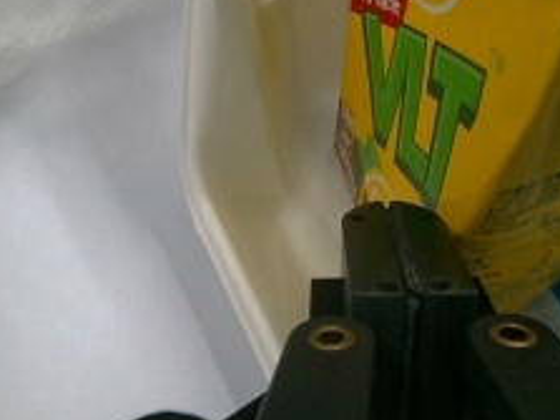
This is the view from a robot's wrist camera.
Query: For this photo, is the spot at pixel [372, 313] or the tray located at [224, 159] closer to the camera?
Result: The spot at pixel [372, 313]
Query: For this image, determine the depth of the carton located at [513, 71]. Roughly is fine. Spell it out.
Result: Seven centimetres
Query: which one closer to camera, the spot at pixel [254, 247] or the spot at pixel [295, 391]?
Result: The spot at pixel [295, 391]
